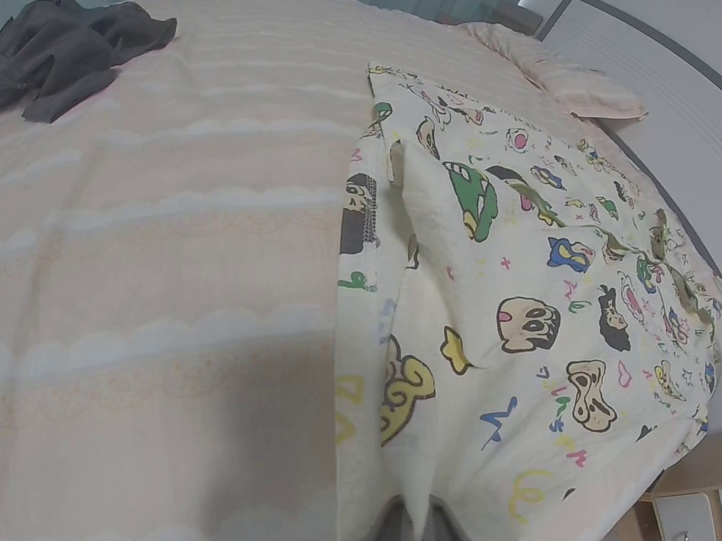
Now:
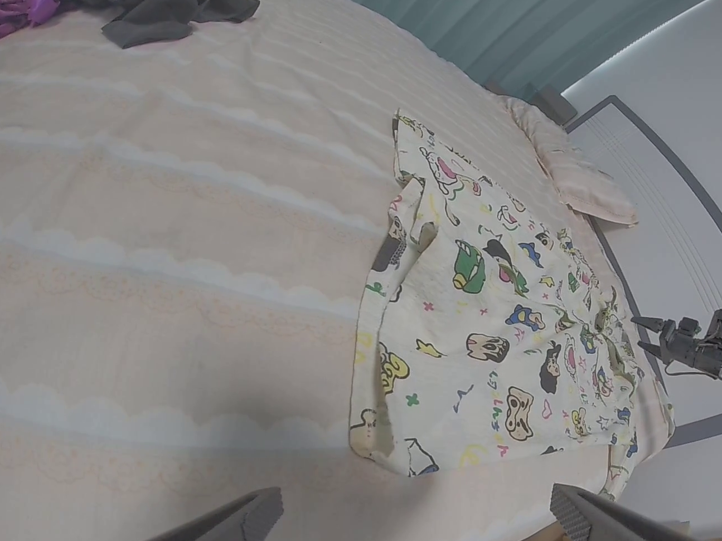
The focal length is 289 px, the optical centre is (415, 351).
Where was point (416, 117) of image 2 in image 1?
[391, 66]
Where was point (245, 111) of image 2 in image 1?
[203, 124]
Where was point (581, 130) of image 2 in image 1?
[553, 33]
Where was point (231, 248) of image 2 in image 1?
[246, 283]
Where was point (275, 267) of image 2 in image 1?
[307, 286]
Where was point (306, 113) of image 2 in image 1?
[273, 100]
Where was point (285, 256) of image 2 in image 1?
[313, 267]
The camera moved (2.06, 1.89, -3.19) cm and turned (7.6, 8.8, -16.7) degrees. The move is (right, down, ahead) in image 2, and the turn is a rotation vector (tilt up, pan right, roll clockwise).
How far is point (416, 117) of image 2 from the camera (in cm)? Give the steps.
In image 1: (391, 66)
Lens distortion: too large to triangulate
Depth by eye ~ 35.1 cm
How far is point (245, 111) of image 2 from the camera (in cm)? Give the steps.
In image 1: (203, 124)
Lens distortion: too large to triangulate
Depth by eye ~ 16.9 cm
